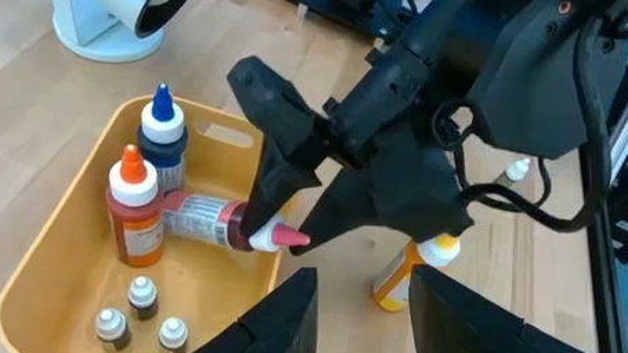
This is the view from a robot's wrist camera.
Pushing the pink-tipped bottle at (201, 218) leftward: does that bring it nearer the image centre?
no
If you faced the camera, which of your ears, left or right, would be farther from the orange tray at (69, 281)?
left
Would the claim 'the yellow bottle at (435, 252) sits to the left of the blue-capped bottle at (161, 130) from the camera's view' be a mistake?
yes
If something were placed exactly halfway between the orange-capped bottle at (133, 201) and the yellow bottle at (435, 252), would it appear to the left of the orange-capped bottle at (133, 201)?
no
